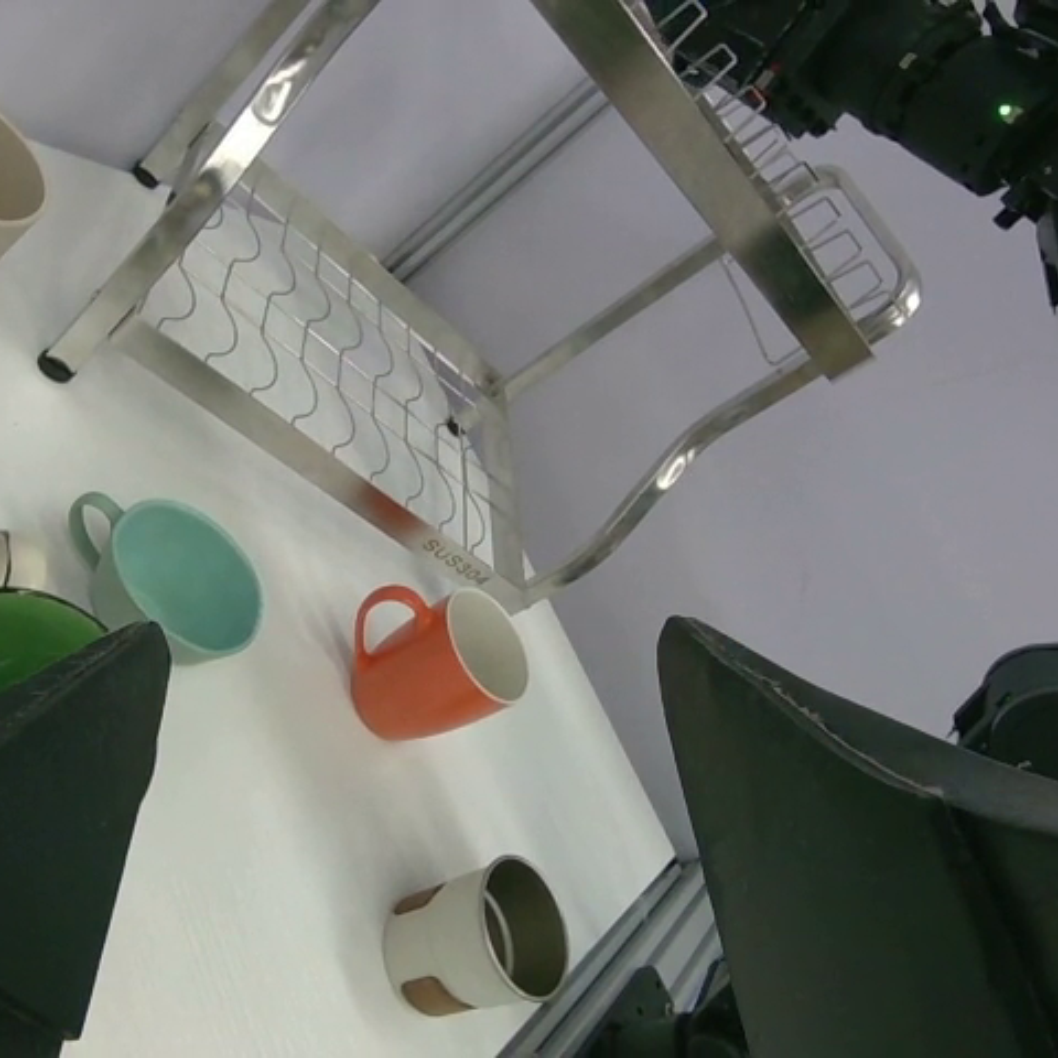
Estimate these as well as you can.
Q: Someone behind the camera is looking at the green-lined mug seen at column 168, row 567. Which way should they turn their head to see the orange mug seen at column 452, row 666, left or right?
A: right
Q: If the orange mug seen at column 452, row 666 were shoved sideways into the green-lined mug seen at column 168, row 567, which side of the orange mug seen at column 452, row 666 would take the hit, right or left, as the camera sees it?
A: left
